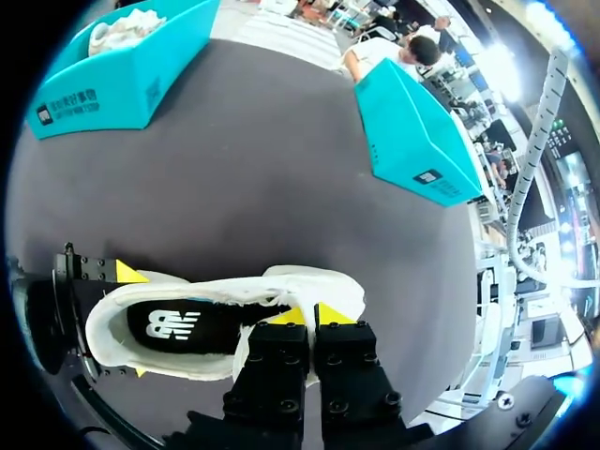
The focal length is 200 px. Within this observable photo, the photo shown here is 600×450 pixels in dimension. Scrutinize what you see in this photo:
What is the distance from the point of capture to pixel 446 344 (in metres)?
0.41

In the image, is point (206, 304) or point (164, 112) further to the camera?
point (164, 112)

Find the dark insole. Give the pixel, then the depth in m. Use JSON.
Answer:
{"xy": [183, 326], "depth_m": 0.143}

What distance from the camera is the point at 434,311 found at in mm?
396

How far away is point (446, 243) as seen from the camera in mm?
487

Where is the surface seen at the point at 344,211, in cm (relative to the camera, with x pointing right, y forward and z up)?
(5.0, 31.2, 3.0)

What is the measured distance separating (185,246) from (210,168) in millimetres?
104

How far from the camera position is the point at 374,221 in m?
0.34

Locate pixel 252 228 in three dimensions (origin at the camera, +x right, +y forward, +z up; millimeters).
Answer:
(-75, 236, 3)

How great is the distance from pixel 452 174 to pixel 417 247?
180 mm

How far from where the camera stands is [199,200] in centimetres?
20.9

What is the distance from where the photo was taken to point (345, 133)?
360 millimetres

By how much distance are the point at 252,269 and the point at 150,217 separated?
0.14 m

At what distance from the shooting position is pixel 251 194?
0.24m

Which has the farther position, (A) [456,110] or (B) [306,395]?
(A) [456,110]

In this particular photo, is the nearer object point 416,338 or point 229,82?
point 229,82

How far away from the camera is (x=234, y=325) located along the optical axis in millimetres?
163

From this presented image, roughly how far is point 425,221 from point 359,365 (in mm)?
461
